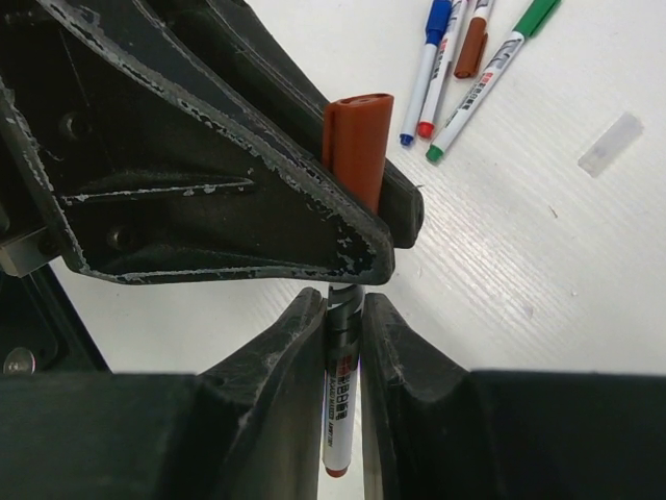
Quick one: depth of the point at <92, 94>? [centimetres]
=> 10.9 centimetres.
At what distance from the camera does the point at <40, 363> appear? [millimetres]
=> The point at <40, 363> sits about 350 millimetres away.
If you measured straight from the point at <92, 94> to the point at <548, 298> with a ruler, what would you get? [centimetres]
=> Straight line: 24.7 centimetres.
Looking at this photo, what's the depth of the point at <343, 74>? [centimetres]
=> Its depth is about 32.4 centimetres.
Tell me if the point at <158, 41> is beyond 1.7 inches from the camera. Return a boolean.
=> true
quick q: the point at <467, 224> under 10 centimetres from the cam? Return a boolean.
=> false
